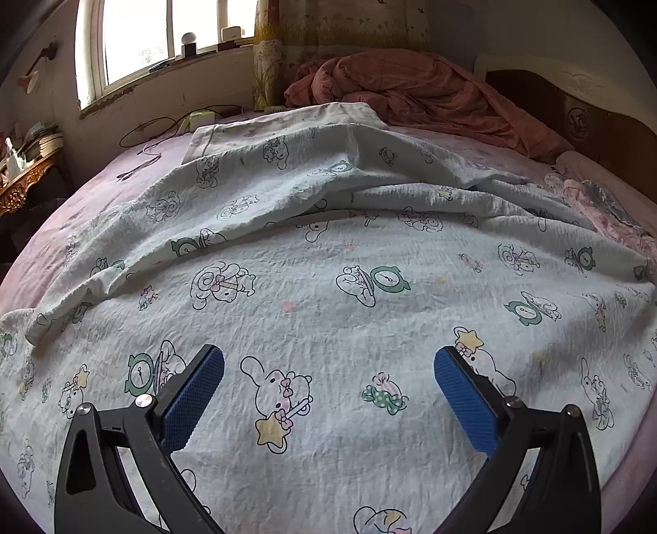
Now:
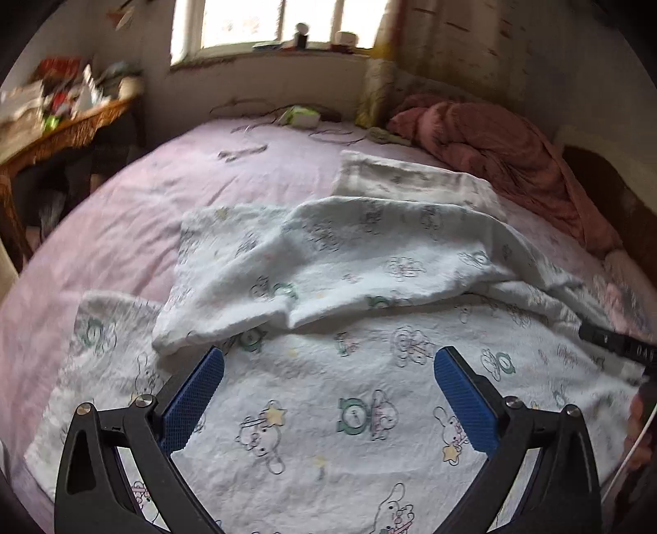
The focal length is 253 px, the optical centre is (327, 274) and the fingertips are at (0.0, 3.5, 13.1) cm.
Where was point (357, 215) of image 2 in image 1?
[194, 175]
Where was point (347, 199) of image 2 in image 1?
[185, 165]
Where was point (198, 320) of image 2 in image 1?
[45, 305]
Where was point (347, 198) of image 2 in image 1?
[185, 164]
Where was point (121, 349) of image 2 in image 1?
[19, 350]
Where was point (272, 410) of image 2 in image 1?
[81, 373]
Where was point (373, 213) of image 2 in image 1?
[209, 168]
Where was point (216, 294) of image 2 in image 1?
[63, 282]
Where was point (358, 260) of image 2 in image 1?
[194, 217]
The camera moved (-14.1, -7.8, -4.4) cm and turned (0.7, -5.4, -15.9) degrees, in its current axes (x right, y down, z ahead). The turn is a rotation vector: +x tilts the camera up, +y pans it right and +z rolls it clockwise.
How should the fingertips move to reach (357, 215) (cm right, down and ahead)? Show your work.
Match in image 1: (194, 175)
Lens distortion: too large to triangulate
Depth by eye ≈ 32.7 cm
Right of the camera ≈ 4.0 cm
Down from the camera ≈ -7.9 cm
From the fingertips = (right, down, depth) - fingertips = (4.0, -7.9, 32.7) - (0.0, 3.5, 13.1) = (4.0, -11.4, 19.6) cm
Would the fingertips close on that exact spot? no
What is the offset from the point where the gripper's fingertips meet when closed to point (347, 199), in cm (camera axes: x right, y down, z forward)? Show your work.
Match in image 1: (185, 165)
Lens distortion: too large to triangulate
Depth by eye ≈ 32.7 cm
Right of the camera ≈ 2.8 cm
Down from the camera ≈ -10.0 cm
From the fingertips = (right, down, depth) - fingertips = (2.8, -10.0, 32.7) - (0.0, 3.5, 13.1) = (2.8, -13.5, 19.6) cm
Would the fingertips close on that exact spot? no
